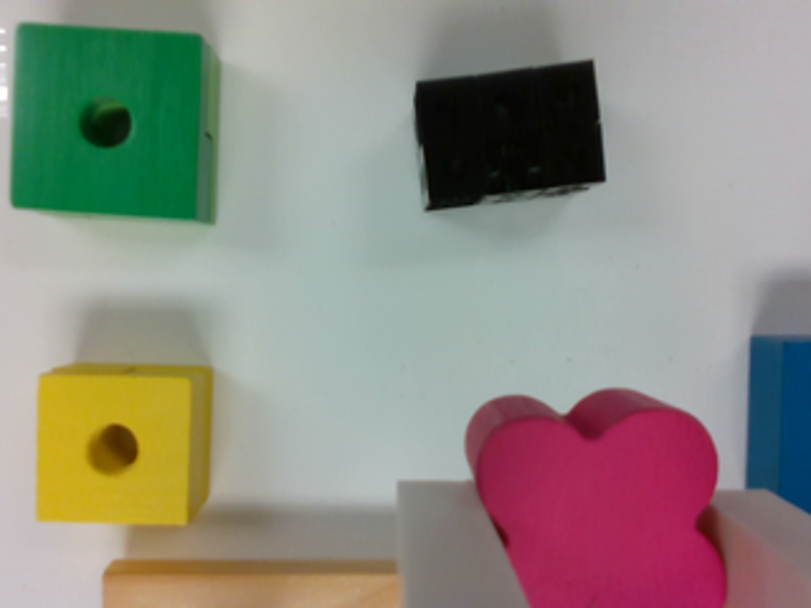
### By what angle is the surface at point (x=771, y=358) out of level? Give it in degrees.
88

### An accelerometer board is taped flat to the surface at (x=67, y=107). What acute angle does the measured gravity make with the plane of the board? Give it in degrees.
89

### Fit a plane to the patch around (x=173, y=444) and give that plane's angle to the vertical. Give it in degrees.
88

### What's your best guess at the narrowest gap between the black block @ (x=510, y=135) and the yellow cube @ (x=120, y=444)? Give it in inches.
4

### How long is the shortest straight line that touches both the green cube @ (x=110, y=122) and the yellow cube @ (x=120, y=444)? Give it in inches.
2

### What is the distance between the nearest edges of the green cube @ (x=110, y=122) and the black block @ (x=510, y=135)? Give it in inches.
3

